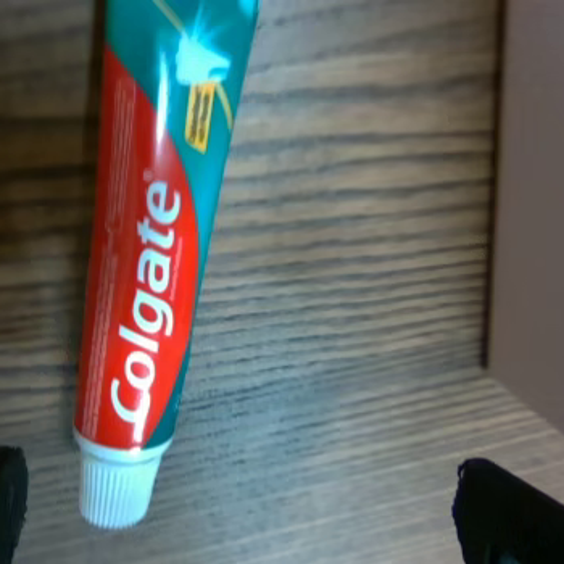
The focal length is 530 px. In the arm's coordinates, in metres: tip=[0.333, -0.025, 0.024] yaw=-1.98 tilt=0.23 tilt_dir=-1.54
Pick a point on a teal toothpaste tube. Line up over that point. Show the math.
Teal toothpaste tube: pixel (178, 41)
Spot straight below the gripper: (204, 376)
Gap right in the image ≈ -0.006 m
Gap up in the image ≈ 0.074 m
Image right, in the arm's axes = (cos(yaw), sin(yaw)) = (cos(-1.98), sin(-1.98)) = (-0.398, -0.917)
Image up, in the arm's axes = (-sin(yaw), cos(yaw)) = (0.917, -0.398)
Move = gap right · image right + gap up · image up = -0.006 · (-0.398, -0.917) + 0.074 · (0.917, -0.398) = (0.070, -0.024) m
New position = tip + move = (0.333, -0.025) + (0.070, -0.024) = (0.403, -0.049) m
Distance to move = √(0.070² + (-0.024)²) = 0.074 m
Lined up to begin with (within 0.02 m)? 0.074 ≥ 0.02, so no
